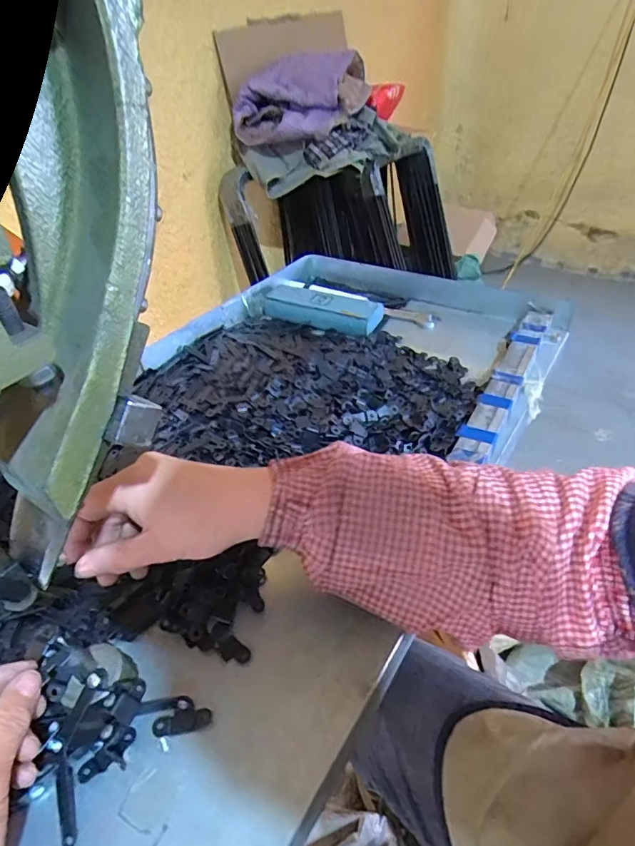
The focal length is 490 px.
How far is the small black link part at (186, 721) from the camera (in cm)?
29.7
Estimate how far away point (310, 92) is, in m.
1.26
